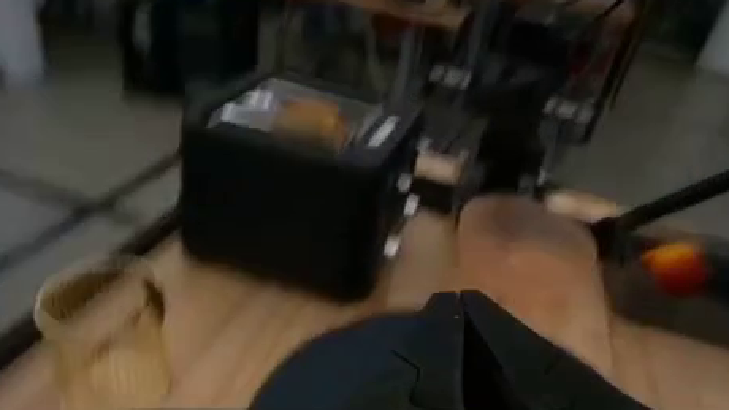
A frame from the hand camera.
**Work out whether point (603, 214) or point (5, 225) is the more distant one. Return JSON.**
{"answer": "point (5, 225)"}

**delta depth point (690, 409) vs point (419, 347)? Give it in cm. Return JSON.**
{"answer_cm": 41.2}

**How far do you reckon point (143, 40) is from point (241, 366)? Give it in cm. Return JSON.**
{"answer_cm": 299.5}

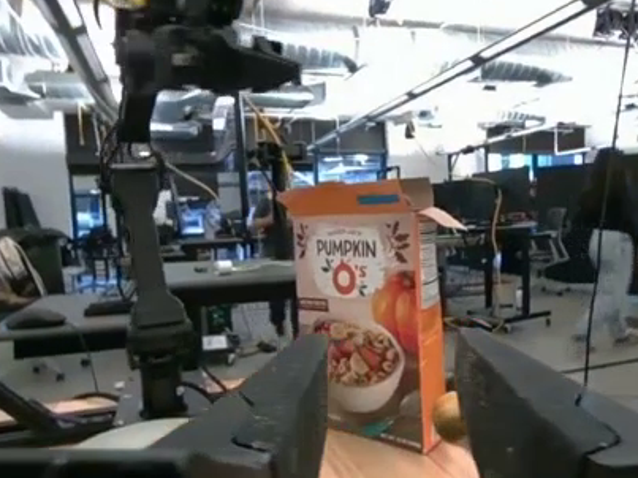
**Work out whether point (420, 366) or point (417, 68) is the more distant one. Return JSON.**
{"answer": "point (417, 68)"}

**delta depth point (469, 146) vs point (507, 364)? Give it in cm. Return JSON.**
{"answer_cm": 548.1}

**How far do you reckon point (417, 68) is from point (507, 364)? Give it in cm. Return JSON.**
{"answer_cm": 549.7}

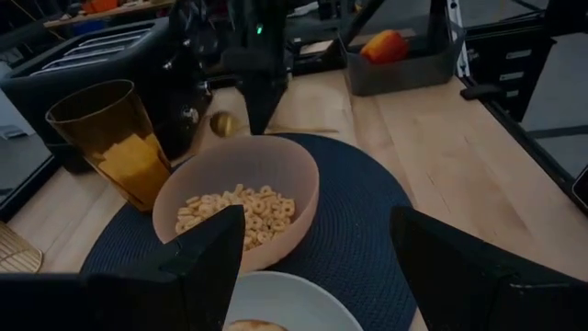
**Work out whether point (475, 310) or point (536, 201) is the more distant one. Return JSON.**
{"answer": "point (536, 201)"}

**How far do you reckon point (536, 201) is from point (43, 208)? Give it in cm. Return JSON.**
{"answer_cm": 65.4}

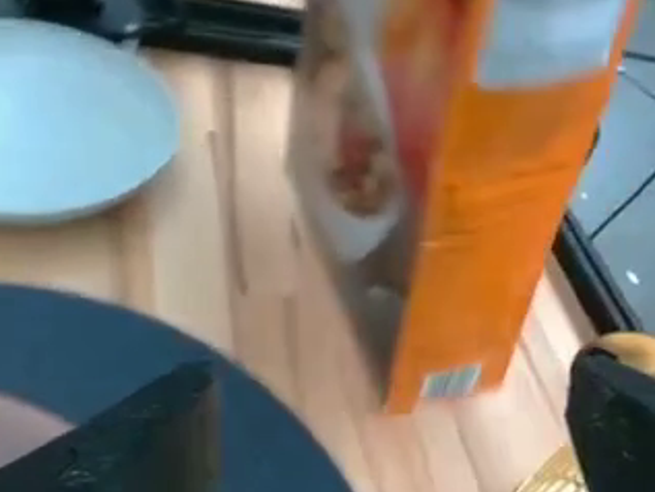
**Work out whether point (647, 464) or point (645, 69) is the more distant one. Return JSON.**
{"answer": "point (645, 69)"}

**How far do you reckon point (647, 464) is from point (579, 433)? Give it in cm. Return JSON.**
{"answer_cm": 1.9}

